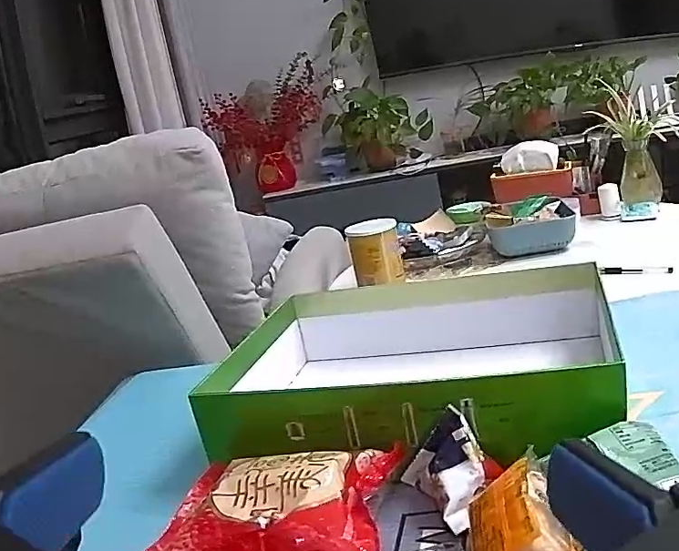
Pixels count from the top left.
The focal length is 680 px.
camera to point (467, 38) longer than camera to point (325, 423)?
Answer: yes
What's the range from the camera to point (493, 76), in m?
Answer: roughly 2.54 m
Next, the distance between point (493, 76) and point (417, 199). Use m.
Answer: roughly 0.59 m
